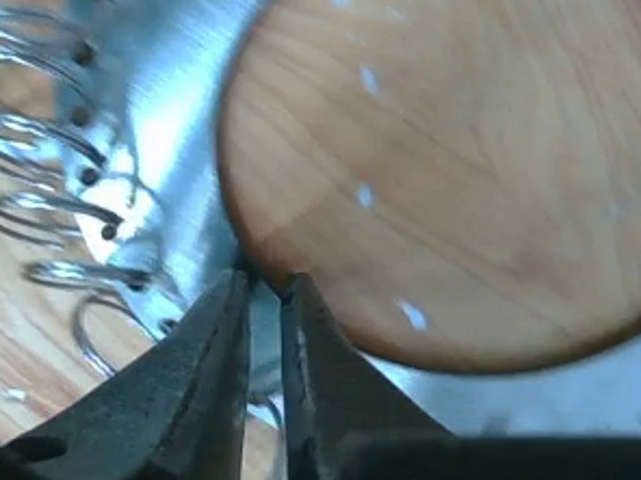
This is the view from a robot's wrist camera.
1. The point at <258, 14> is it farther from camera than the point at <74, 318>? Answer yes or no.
no
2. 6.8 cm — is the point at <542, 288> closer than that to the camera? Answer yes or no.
no
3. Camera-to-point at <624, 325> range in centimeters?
That's 15.3 cm.
